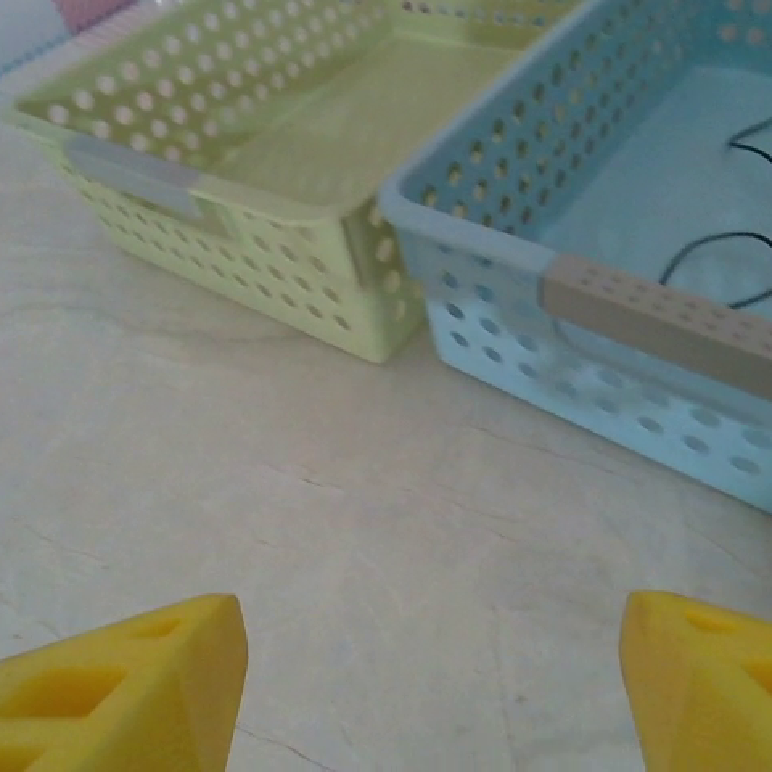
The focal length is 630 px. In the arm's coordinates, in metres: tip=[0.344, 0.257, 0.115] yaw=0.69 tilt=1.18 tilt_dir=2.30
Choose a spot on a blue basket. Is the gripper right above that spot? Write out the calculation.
Blue basket: pixel (542, 216)
Spot straight below the gripper: (476, 763)
Offset right in the image ≈ 0.044 m
Offset up in the image ≈ 0.212 m
Image right, in the arm's axes = (cos(yaw), sin(yaw)) = (cos(0.69), sin(0.69)) = (0.771, 0.637)
Image up, in the arm's axes = (-sin(yaw), cos(yaw)) = (-0.637, 0.771)
Move = offset right * image right + offset up * image up = 0.044 * (0.771, 0.637) + 0.212 * (-0.637, 0.771) = (-0.101, 0.191) m
Goal = tip + move = (0.344, 0.257) + (-0.101, 0.191) = (0.243, 0.448) m
Distance to move = sqrt((-0.101)^2 + 0.191^2) = 0.216 m
Lined up (within 0.02 m)? 0.216 >= 0.02, so no
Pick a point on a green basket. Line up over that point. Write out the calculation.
Green basket: pixel (230, 140)
Spot straight below the gripper: (476, 763)
Offset right in the image ≈ -0.128 m
Offset up in the image ≈ 0.331 m
Image right, in the arm's axes = (cos(yaw), sin(yaw)) = (cos(0.69), sin(0.69)) = (0.771, 0.637)
Image up, in the arm's axes = (-sin(yaw), cos(yaw)) = (-0.637, 0.771)
Move = offset right * image right + offset up * image up = -0.128 * (0.771, 0.637) + 0.331 * (-0.637, 0.771) = (-0.310, 0.174) m
Goal = tip + move = (0.344, 0.257) + (-0.310, 0.174) = (0.034, 0.431) m
Distance to move = sqrt((-0.310)^2 + 0.174^2) = 0.355 m
Lined up already (within 0.02 m)? 0.355 >= 0.02, so no
